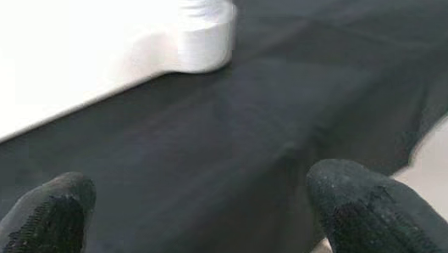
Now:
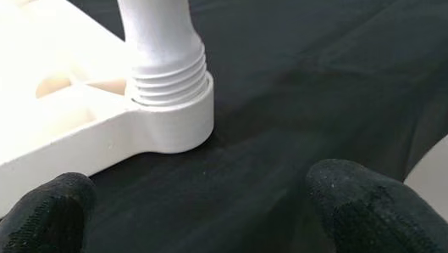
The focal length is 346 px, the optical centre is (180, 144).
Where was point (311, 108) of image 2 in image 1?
[318, 65]
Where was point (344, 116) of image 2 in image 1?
[349, 76]
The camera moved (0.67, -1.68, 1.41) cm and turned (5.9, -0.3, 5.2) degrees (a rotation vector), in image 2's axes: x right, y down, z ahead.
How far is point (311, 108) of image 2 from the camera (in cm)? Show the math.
Same point in image 1: (318, 65)
Lens distortion: small
Corrected for the turn = (318, 65) rotated by (-5.9, 0.3, -5.2) degrees = (311, 90)
Parallax in y = 90 - 108 = -18 px
Pixels from centre = 90 - 144 = -54 px
Depth = (focal length * move down - pixels from centre * move ahead) / parallax = (346 * (-1.68) - (-54) * 1.41) / (-18) = (-581.28 - (-76.14)) / (-18) = -505.14 / (-18) = 28.1 cm
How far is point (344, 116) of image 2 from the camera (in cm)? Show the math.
Same point in image 1: (349, 76)
Lens distortion: small
Corrected for the turn = (349, 76) rotated by (-5.9, 0.3, -5.2) degrees = (343, 97)
Parallax in y = 97 - 116 = -19 px
Pixels from centre = 97 - 144 = -47 px
Depth = (focal length * move down - pixels from centre * move ahead) / parallax = (346 * (-1.68) - (-47) * 1.41) / (-19) = (-581.28 - (-66.27)) / (-19) = -515.01 / (-19) = 27.1 cm
